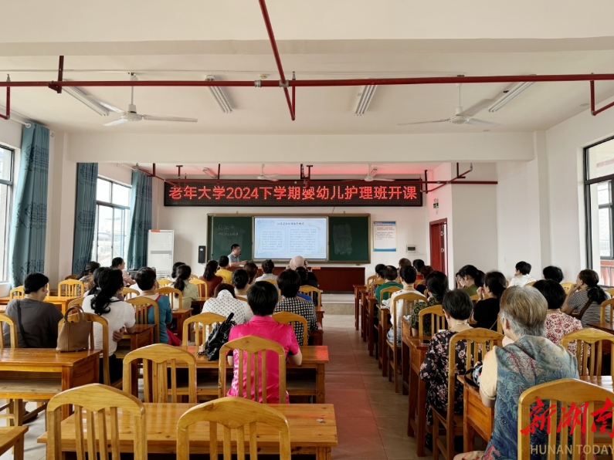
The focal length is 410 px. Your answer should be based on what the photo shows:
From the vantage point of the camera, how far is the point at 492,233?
8.69 m

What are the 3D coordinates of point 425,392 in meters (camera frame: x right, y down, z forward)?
(0.78, 1.08, 2.75)

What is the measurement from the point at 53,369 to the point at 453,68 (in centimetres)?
444

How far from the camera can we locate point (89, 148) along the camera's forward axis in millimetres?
7062

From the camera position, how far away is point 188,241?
11.2m

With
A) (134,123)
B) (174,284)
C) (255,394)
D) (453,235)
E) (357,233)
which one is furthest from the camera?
(357,233)

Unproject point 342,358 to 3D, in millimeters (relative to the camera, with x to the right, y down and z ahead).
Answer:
(430, 1556, 5024)

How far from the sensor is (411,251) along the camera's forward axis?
430 inches

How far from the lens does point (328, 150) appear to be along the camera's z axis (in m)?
7.02

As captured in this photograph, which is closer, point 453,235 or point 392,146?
point 392,146

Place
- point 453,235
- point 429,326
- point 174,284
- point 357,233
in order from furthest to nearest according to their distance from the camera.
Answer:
1. point 357,233
2. point 453,235
3. point 174,284
4. point 429,326

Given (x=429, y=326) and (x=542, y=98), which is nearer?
(x=429, y=326)

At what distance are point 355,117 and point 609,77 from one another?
318 centimetres

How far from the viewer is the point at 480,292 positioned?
14.0ft

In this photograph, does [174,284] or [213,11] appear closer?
[213,11]

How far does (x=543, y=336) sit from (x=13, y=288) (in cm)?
665

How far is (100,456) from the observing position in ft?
4.35

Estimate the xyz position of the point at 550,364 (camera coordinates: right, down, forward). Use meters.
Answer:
(0.88, 0.49, 1.50)

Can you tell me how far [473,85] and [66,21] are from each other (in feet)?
13.5

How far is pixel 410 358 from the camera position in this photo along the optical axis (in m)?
3.12

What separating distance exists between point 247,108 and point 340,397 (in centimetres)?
389

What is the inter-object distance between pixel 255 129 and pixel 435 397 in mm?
5188

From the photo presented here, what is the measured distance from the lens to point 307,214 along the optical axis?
35.6ft
